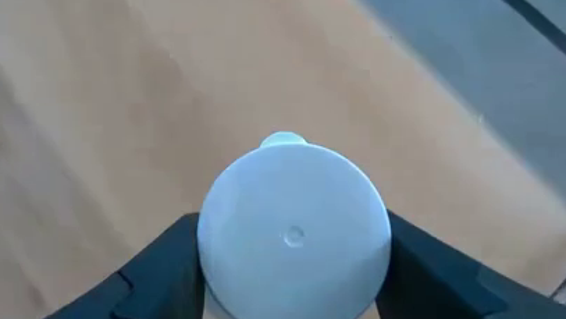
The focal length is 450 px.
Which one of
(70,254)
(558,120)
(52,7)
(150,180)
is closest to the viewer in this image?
(150,180)

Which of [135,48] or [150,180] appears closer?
[150,180]

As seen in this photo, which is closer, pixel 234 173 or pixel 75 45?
pixel 234 173

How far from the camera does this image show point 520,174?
0.259 m

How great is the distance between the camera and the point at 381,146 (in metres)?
0.250

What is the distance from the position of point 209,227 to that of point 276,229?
13mm

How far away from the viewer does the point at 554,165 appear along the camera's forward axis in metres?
1.463

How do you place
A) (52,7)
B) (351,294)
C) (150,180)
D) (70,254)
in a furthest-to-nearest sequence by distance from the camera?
(70,254) → (52,7) → (150,180) → (351,294)

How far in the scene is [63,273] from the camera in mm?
331

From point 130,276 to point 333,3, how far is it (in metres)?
0.244

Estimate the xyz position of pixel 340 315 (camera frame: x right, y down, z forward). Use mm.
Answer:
(11, 29, 86)

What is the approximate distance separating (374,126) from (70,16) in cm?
18.2

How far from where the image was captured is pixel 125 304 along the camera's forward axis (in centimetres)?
6.1

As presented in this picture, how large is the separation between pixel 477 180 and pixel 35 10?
26.3 cm

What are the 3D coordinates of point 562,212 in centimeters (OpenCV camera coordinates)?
(15.1, 2.9, 25.6)

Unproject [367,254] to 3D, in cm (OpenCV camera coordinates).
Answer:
(1.6, 1.8, 8.8)

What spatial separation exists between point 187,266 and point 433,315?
0.042 m

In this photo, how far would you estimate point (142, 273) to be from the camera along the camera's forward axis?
7.2 cm

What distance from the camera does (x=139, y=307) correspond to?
0.201ft

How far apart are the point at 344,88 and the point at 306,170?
0.576 ft

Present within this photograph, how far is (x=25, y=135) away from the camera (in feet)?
1.183

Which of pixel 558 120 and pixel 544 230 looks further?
pixel 558 120

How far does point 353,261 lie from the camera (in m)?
0.087
